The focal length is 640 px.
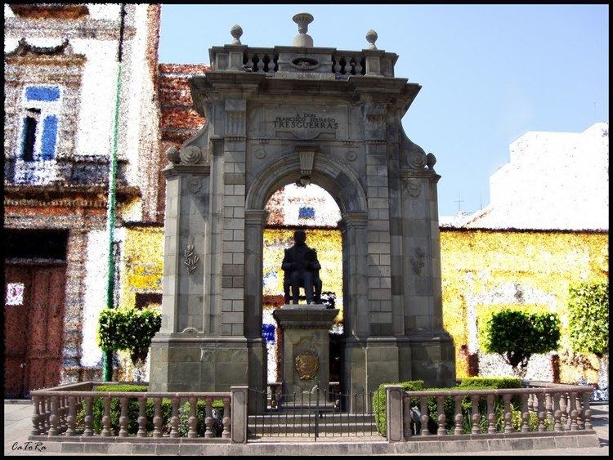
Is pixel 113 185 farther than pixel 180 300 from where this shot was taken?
Yes

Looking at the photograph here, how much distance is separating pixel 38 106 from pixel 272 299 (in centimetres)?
1371

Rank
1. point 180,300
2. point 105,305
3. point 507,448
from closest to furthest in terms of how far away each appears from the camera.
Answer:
point 507,448 < point 180,300 < point 105,305

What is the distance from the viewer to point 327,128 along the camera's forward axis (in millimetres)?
15969

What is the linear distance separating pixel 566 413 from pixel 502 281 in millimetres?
14491

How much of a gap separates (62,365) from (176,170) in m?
14.1

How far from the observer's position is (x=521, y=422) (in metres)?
12.6

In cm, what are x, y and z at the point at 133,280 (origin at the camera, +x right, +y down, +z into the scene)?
(-706, 207, 2595)

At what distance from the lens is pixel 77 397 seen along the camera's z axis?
12523 mm

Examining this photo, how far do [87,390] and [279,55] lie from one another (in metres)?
9.52

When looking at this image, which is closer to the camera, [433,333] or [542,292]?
[433,333]

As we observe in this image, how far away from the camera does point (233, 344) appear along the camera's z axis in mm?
14539

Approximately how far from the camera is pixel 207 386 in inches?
563

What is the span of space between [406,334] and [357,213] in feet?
10.4

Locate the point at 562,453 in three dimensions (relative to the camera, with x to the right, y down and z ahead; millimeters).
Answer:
(4656, 4069, 11539)

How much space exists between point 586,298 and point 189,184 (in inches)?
650

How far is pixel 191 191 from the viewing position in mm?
15609

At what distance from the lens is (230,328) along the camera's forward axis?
14688mm

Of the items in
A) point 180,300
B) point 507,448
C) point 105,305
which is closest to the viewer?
point 507,448

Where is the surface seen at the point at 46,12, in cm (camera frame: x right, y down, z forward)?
(-1199, -1001, 2925)

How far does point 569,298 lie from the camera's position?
83.4 feet

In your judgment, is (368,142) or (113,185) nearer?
(368,142)

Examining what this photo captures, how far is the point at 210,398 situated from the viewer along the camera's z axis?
1208 centimetres
